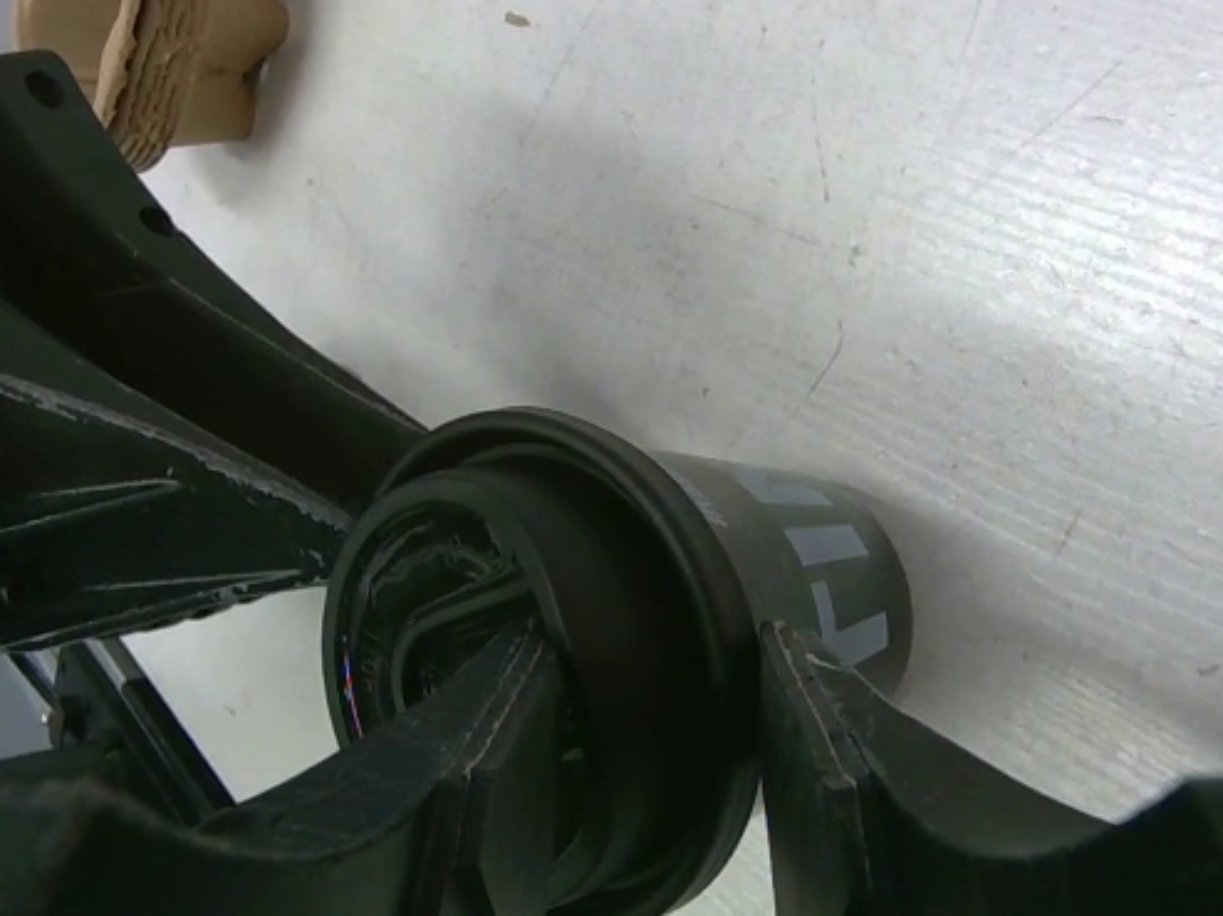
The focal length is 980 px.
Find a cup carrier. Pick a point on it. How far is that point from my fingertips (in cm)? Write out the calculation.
Where the fingertips would meet: at (649, 609), depth ≈ 14.9 cm
Cup carrier: at (157, 23), depth ≈ 33.5 cm
Forward = object depth - fingertip depth = 33.5 - 14.9 = 18.6 cm
Right of the fingertips ≈ -17.5 cm
Down from the fingertips ≈ -18.0 cm
Straight-line distance = √(forward² + right² + down²) = √(18.6² + (-17.5)² + (-18.0)²) = 31.2 cm
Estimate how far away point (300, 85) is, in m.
0.381
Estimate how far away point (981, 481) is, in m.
0.210
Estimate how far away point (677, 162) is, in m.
0.261
